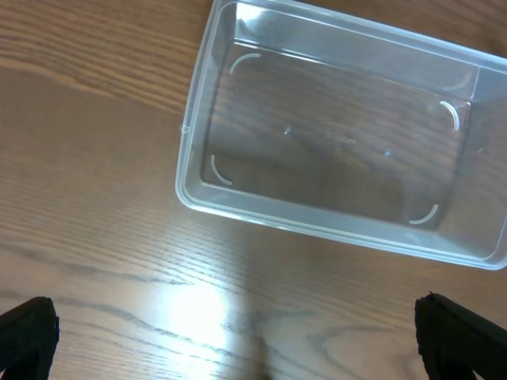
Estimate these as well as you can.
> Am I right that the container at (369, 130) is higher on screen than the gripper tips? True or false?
true
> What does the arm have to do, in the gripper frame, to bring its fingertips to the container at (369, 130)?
right: 13.8 cm, then down: 4.0 cm, then forward: 31.8 cm
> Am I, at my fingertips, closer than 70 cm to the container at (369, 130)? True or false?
true
